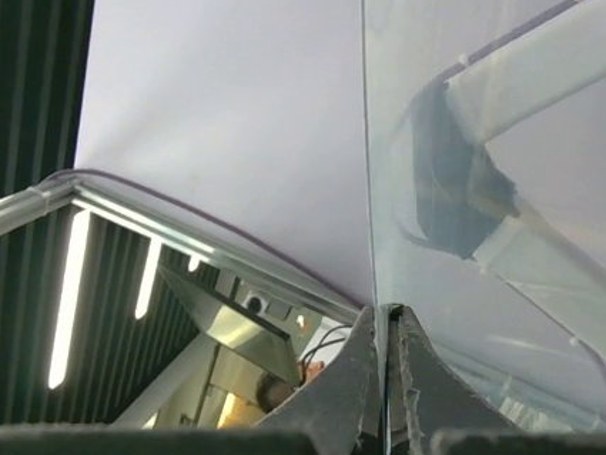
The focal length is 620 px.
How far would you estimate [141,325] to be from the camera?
483.7 cm

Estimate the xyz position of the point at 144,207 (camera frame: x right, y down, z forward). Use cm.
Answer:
(-23.9, -3.0, 100.1)

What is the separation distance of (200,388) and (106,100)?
5.197 metres

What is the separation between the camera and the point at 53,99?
2786mm

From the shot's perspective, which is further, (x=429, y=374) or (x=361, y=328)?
(x=361, y=328)

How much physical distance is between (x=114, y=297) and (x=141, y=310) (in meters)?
0.493

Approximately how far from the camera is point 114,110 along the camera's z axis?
977mm

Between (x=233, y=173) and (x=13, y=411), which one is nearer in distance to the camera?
(x=233, y=173)

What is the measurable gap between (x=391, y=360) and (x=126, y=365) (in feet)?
16.774

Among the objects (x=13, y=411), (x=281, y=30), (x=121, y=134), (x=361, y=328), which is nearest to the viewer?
(x=361, y=328)

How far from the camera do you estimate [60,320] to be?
3.648 meters

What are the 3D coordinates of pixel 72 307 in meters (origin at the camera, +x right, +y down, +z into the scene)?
(-1.262, 0.448, 3.629)

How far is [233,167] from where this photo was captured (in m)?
0.938

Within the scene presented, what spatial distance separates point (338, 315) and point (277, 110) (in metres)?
0.313

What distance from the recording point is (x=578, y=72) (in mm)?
438

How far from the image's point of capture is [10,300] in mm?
3163

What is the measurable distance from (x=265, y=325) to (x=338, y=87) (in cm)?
36.8

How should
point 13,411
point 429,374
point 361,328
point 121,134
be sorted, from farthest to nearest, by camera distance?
point 13,411 → point 121,134 → point 361,328 → point 429,374

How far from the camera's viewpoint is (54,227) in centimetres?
323.0

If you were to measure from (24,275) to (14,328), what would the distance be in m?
0.315

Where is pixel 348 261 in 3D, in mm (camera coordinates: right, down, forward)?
(71, 52, 925)

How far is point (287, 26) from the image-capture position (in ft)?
2.726

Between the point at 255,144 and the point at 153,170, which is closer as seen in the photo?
the point at 255,144
